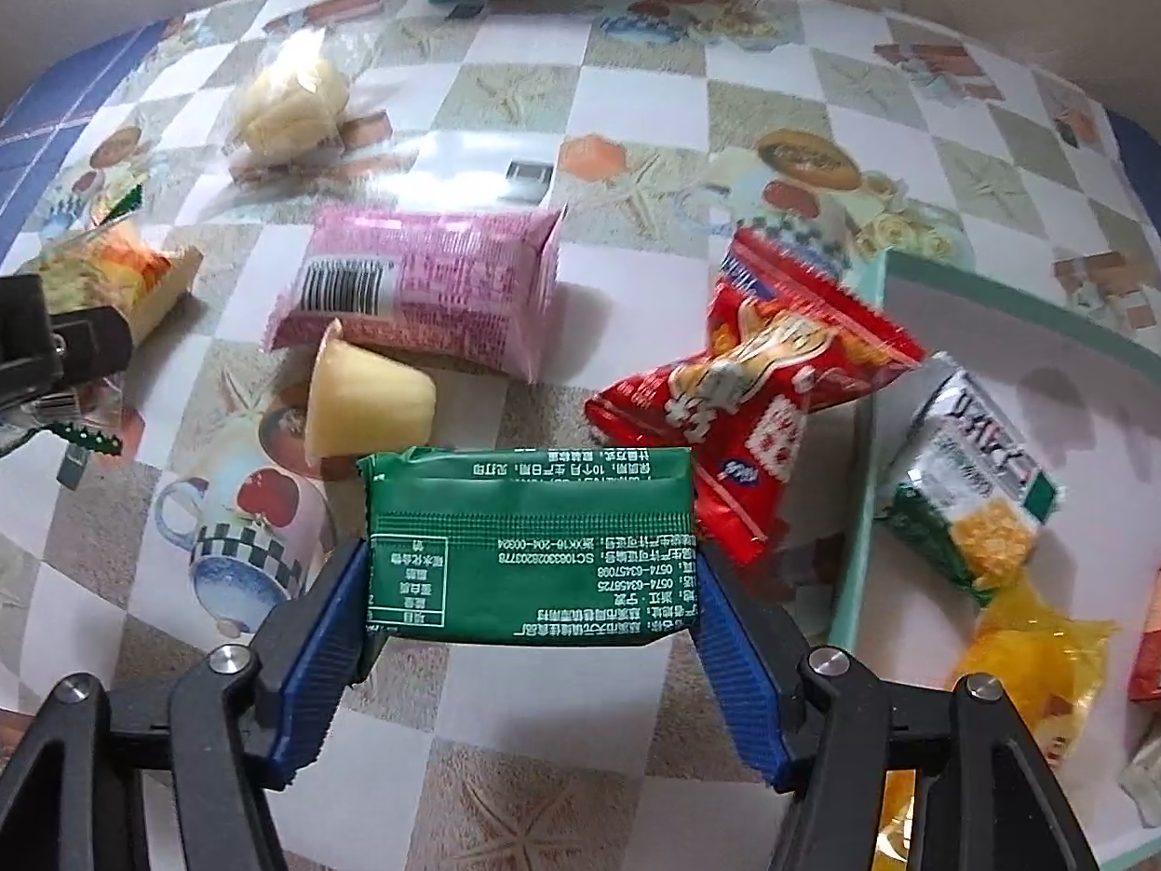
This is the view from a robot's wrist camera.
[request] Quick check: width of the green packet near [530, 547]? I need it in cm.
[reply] 3.9 centimetres
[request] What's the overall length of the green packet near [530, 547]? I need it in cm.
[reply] 6.5 centimetres
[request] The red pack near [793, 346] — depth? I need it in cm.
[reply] 14.1 centimetres
